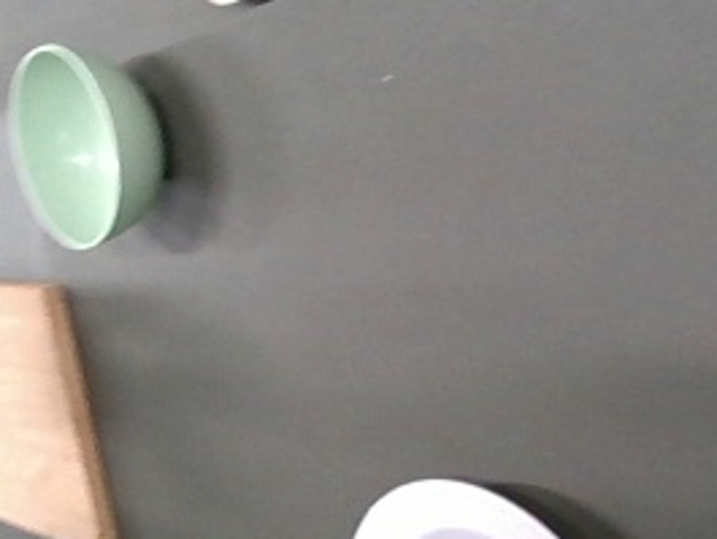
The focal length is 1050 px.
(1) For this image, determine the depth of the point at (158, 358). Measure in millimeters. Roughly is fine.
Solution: 809 millimetres.
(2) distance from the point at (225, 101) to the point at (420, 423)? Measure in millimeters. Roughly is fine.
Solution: 239 millimetres or so.
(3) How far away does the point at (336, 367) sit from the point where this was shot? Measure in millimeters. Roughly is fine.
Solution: Depth: 653 millimetres.
